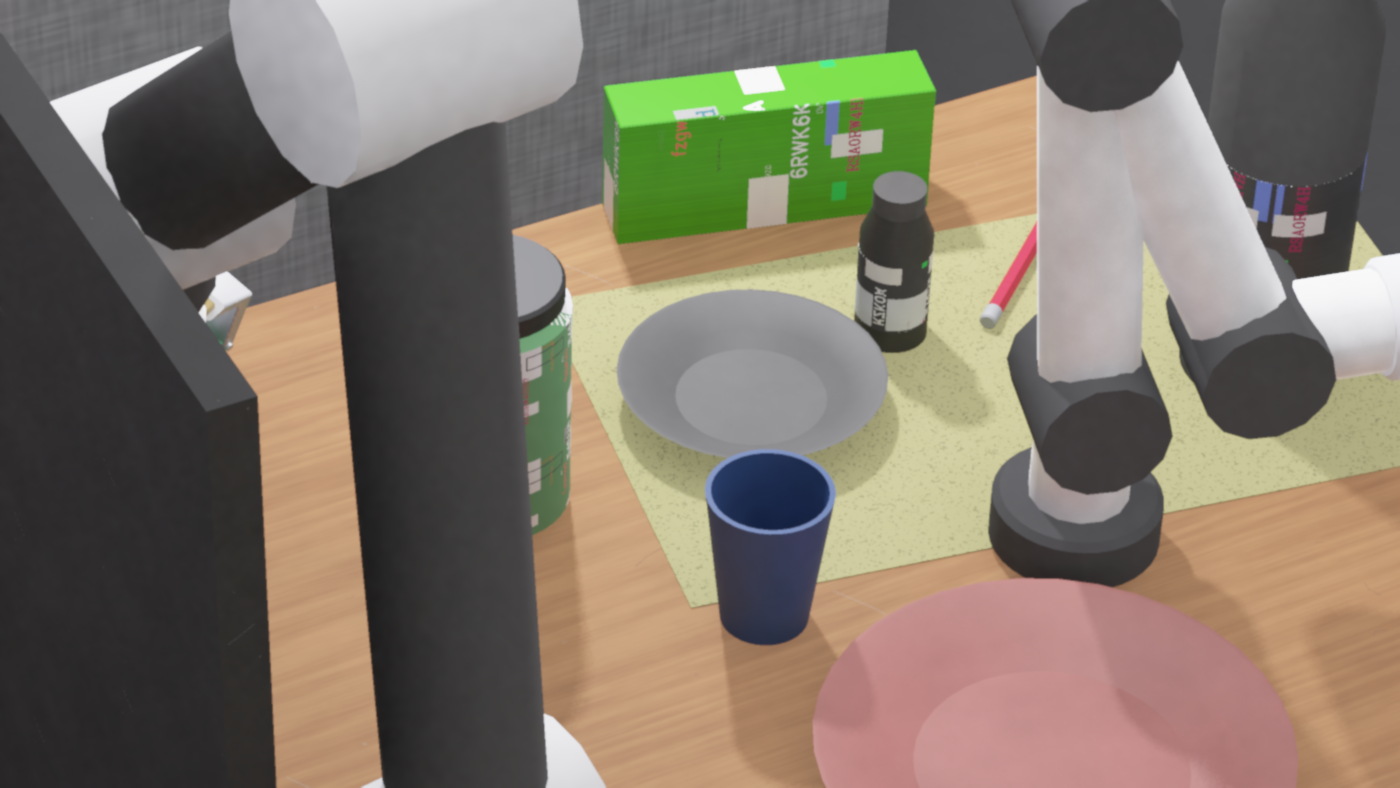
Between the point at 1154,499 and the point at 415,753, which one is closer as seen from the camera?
the point at 415,753

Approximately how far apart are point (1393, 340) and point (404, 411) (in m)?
0.662

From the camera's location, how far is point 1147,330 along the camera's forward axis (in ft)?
8.034

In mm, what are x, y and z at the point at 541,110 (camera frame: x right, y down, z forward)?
(-104, -186, 2797)

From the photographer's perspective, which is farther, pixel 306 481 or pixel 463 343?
pixel 306 481

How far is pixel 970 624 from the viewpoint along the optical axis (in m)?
2.229

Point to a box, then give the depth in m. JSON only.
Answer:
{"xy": [761, 144], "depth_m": 2.477}

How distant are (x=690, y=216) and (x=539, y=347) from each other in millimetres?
309

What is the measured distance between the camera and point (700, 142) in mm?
2465

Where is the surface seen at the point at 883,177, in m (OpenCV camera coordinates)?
(0.103, -0.121, 2.385)

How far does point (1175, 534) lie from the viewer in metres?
2.312

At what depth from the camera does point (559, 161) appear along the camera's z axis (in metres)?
2.831

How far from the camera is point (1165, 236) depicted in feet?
7.041

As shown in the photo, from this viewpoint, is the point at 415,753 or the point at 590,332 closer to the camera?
the point at 415,753

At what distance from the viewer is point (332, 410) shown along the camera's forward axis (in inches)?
93.44

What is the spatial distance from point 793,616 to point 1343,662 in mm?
290

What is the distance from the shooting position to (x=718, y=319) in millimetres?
2423

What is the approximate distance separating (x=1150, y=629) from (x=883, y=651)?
142 millimetres

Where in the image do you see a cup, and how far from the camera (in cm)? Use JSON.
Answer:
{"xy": [767, 541], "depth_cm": 217.4}
